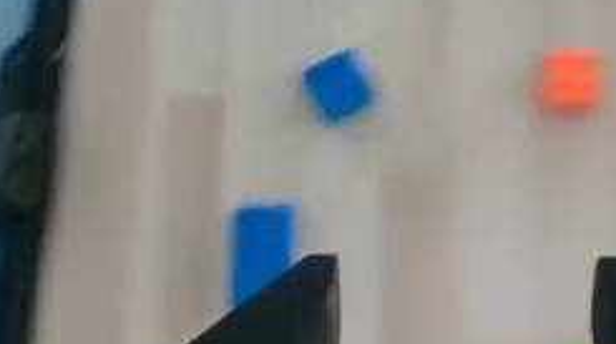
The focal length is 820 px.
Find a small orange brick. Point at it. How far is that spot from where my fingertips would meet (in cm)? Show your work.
Where the fingertips would meet: pixel (459, 314), depth: about 10.9 cm
Small orange brick: pixel (569, 69), depth: about 49.5 cm
Forward = object depth - fingertip depth = 49.5 - 10.9 = 38.6 cm
Right of the fingertips: about 10.5 cm
Down from the fingertips: about -8.4 cm
Total distance = sqrt(forward^2 + right^2 + down^2) = sqrt(38.6^2 + 10.5^2 + (-8.4)^2) = 40.9 cm
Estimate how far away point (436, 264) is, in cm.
47.4
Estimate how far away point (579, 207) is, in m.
0.49
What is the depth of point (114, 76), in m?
0.50
